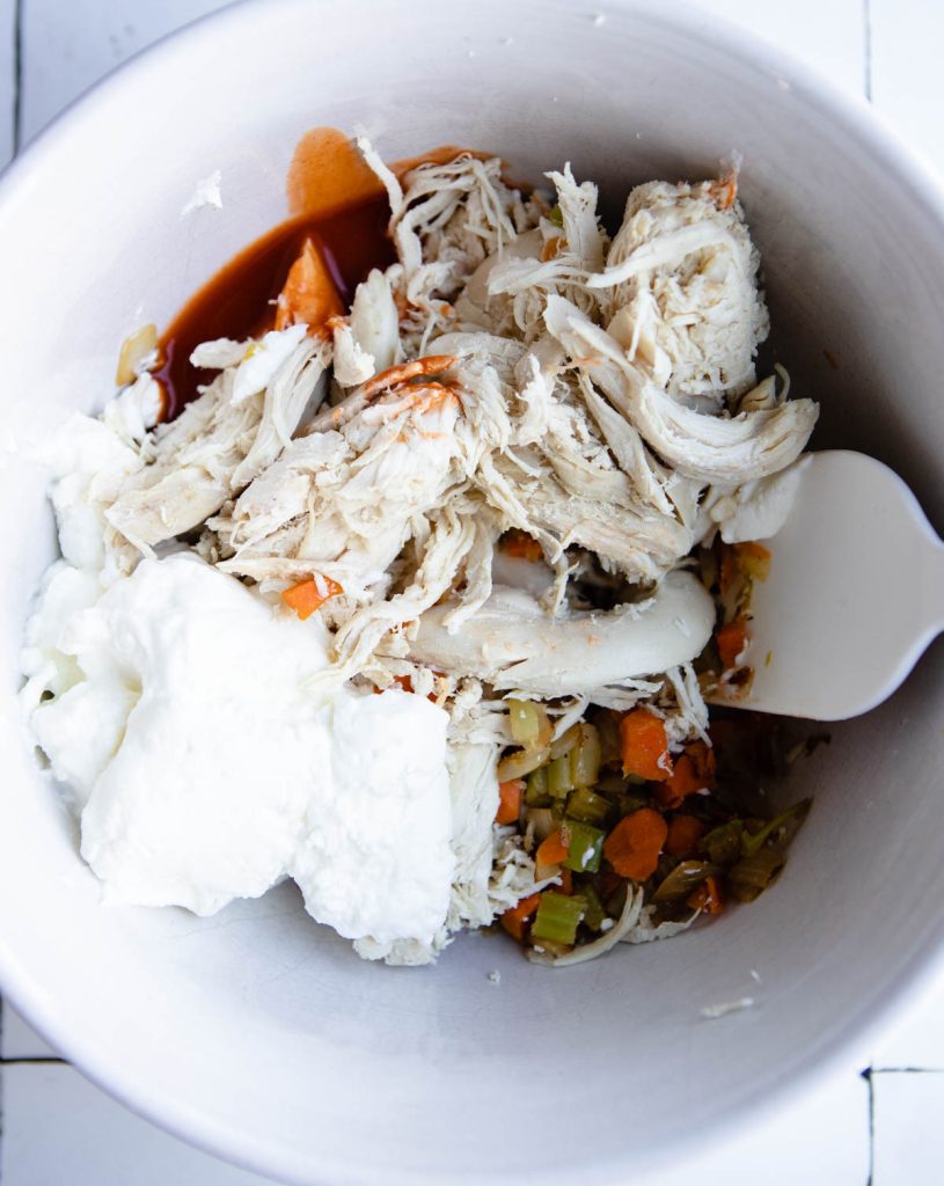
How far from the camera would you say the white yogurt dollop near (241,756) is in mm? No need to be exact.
370 millimetres.
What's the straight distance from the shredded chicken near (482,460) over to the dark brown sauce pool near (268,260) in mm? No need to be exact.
80 millimetres.
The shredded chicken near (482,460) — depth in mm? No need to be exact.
381 millimetres.
